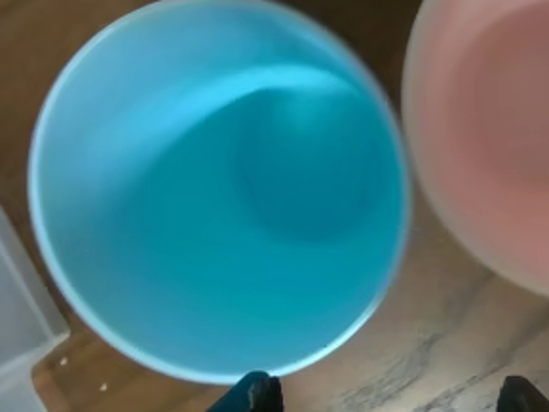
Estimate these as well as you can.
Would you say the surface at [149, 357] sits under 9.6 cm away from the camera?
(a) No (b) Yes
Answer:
(a) No
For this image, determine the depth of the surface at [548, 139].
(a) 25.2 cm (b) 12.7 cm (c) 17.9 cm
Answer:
(c) 17.9 cm
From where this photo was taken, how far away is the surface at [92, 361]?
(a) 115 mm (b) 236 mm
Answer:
(b) 236 mm
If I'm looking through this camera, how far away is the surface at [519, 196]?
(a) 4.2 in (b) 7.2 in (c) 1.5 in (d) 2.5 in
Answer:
(b) 7.2 in
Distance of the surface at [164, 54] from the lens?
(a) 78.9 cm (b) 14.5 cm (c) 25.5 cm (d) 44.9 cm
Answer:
(b) 14.5 cm
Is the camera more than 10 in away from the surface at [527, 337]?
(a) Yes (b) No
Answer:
(b) No
